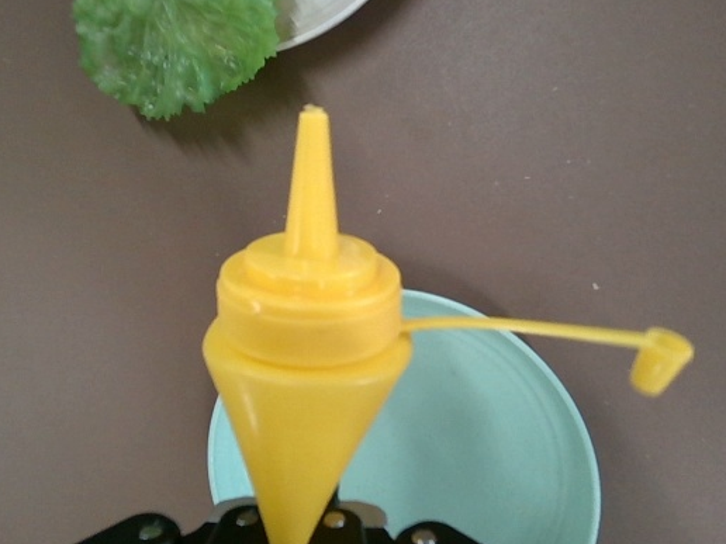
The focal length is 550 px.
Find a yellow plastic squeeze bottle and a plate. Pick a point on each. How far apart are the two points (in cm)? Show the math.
Yellow plastic squeeze bottle: pixel (307, 346), depth ≈ 10.2 cm
Plate: pixel (479, 447), depth ≈ 27.9 cm
Difference across the image ≈ 10.5 cm
Depth difference = 27.9 − 10.2 = 17.7 cm
Total distance = √(difference across the image² + depth difference²) = √(10.5² + 17.7²) = 20.6 cm
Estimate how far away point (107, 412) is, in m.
0.340
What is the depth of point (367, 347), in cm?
10.4
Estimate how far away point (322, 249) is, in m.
0.109
